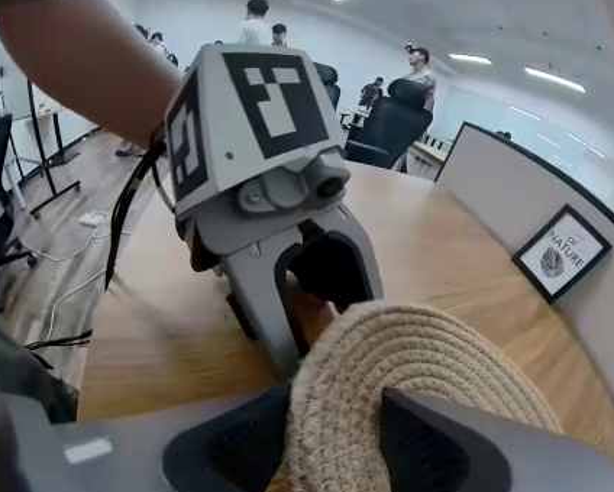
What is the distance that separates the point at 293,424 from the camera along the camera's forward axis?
67mm

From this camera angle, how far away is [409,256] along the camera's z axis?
0.316 meters

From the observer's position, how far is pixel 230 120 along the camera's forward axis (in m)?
0.112

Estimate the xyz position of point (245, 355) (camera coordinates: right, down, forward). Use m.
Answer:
(-0.053, 0.088, 0.164)

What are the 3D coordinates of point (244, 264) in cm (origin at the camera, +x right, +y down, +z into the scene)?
(-3.7, 1.0, 12.8)

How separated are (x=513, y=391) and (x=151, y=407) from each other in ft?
0.824

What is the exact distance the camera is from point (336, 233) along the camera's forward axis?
162 mm

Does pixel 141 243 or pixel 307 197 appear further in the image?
pixel 141 243

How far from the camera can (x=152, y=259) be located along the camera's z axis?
22.4 cm

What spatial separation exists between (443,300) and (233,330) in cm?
26.0

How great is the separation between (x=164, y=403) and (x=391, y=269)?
0.939 feet

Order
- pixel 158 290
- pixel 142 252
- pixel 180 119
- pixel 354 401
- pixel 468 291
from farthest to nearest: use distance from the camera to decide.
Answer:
pixel 468 291, pixel 142 252, pixel 158 290, pixel 180 119, pixel 354 401

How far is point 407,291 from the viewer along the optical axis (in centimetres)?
25.3

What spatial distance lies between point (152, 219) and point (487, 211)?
0.806m

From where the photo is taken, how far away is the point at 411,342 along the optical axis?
0.358 ft

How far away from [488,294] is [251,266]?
14.67 inches

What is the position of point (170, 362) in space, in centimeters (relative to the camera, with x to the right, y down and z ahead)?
(-11.2, 8.7, 14.6)

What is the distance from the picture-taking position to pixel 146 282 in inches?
7.84

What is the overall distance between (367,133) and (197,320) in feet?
5.063

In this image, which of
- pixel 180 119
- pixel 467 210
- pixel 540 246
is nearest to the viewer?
pixel 180 119

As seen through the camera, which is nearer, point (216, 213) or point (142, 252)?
point (216, 213)

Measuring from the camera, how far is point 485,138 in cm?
54.5

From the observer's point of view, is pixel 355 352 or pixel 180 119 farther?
pixel 180 119
